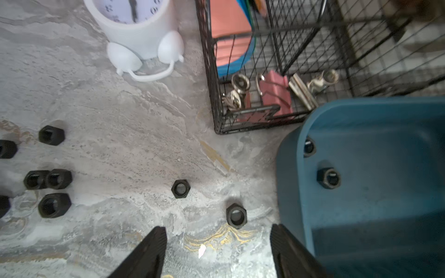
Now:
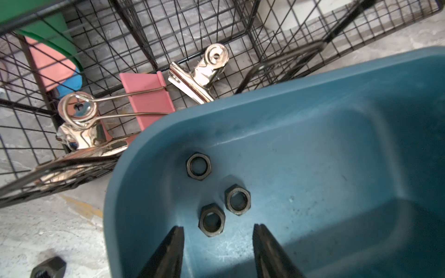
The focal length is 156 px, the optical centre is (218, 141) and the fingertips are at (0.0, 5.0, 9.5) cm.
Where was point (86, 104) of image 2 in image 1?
[244, 81]
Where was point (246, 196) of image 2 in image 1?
[338, 176]
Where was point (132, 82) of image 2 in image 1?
[275, 77]
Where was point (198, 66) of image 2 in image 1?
[313, 80]
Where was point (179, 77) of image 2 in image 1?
[297, 83]
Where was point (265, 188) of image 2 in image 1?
[348, 176]
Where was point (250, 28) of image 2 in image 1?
[350, 66]
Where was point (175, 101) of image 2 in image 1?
[290, 98]
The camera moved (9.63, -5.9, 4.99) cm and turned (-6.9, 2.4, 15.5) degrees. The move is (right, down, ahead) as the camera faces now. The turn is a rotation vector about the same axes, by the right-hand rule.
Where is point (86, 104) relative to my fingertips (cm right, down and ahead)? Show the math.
In image 1: (244, 81)
Lens distortion: small
With the camera's turn undone = (244, 81) rotated by (6.9, -2.4, -15.5) degrees = (218, 55)
Disparity in x = 218 - 86 = 132 px
Pixels from centre = 218 - 218 = 0 px
Depth = (focal length × move right - pixels from centre × move ahead) / disparity = (156 × 9.63 - 0 × 4.99) / 132 = (1502.28 - 0) / 132 = 1502.28 / 132 = 11.4 cm
Right of the camera = (x - centre x) × depth / focal length = (86 - 218) × 11.4 / 156 = -9.6 cm
Down from the camera = (y - centre y) × depth / focal length = (104 - 141) × 11.4 / 156 = -2.7 cm
From the fingertips = (right, down, depth) - fingertips = (-9.6, -2.7, 11.4) - (0.0, 5.0, 9.5) = (-9.6, -7.7, 1.9) cm
If I closed now, would that point be between the fingertips? no
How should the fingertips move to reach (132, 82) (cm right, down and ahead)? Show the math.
In image 1: (275, 77)
Lens distortion: small
With the camera's turn undone = (275, 77) rotated by (6.9, -2.4, -15.5) degrees = (249, 42)
Disparity in x = 249 - 132 = 117 px
Pixels from centre = 249 - 218 = 31 px
Depth = (focal length × move right - pixels from centre × move ahead) / disparity = (156 × 9.63 - 31 × 4.99) / 117 = (1502.28 - 154.69) / 117 = 1347.59 / 117 = 11.5 cm
Right of the camera ≈ -6.4 cm
Down from the camera ≈ -4.1 cm
From the fingertips = (right, down, depth) - fingertips = (-6.4, -4.1, 11.5) - (0.0, 5.0, 9.5) = (-6.4, -9.1, 2.0) cm
If I closed now, would that point be between the fingertips? no
